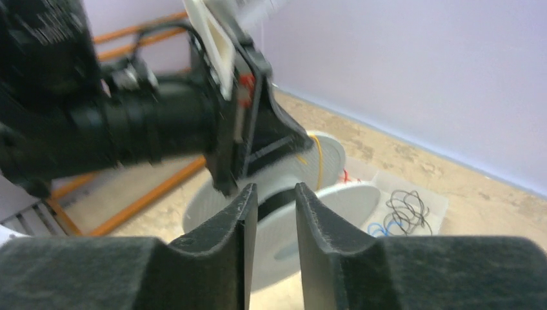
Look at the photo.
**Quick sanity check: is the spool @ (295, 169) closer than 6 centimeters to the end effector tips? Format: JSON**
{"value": false}

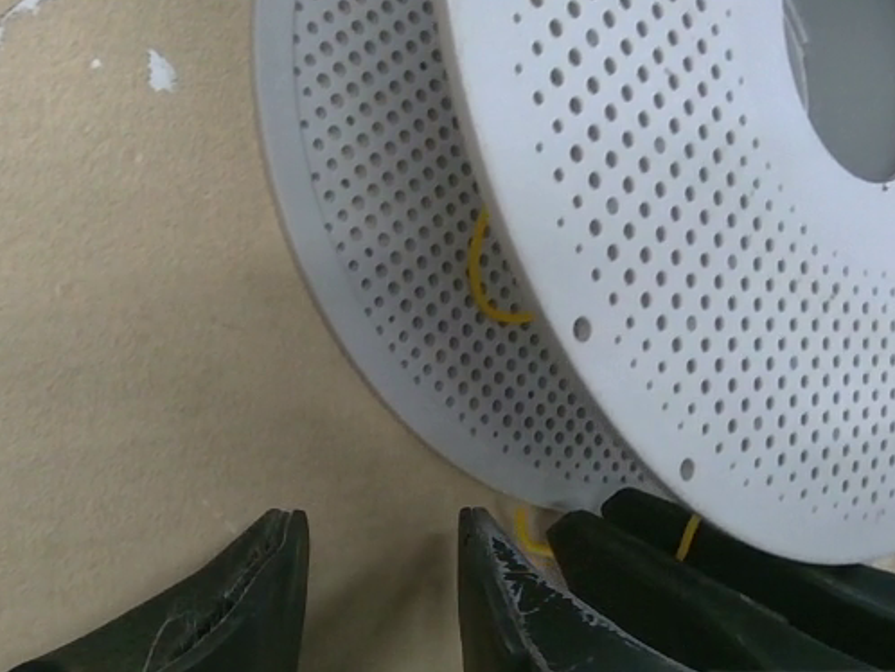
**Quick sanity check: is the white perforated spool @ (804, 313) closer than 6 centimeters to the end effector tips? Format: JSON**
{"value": false}

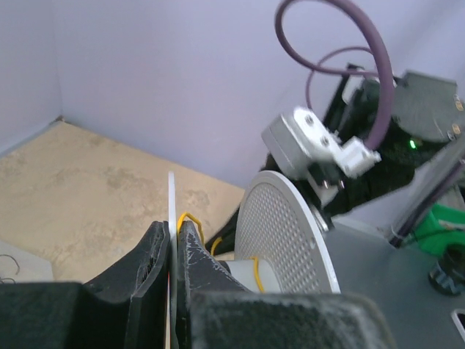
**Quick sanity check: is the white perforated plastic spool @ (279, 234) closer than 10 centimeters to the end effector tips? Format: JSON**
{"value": true}

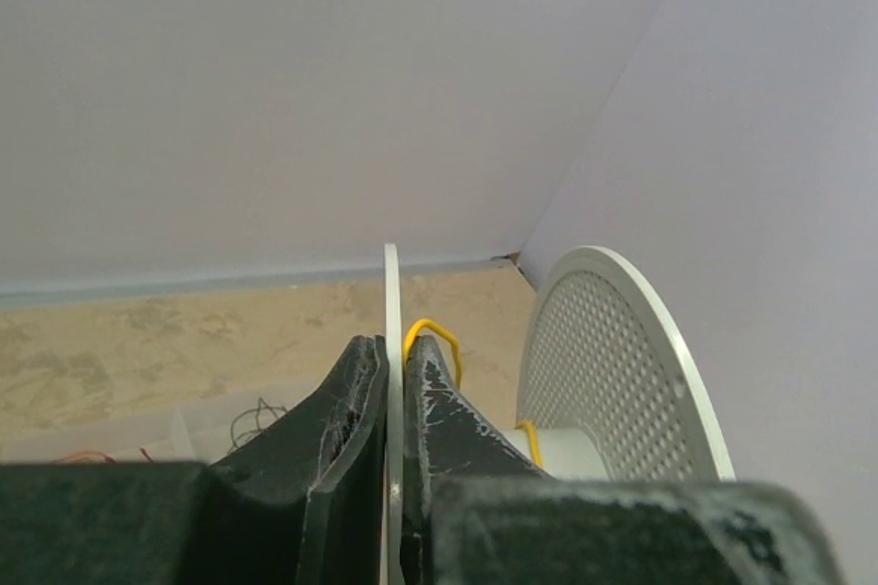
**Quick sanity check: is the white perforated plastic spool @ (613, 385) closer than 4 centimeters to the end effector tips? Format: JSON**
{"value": false}

